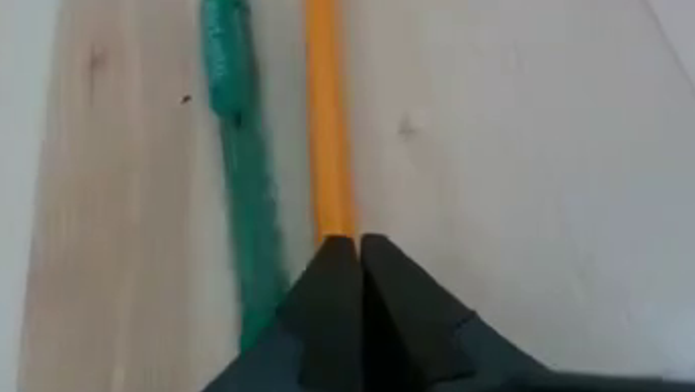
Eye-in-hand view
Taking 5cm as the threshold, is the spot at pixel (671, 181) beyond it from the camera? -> yes
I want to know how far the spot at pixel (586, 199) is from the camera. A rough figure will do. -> The depth is 10cm.
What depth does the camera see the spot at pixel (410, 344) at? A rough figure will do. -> Looks like 7cm.
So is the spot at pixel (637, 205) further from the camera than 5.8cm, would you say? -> yes
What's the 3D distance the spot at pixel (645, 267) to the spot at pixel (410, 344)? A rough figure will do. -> Close to 4cm.
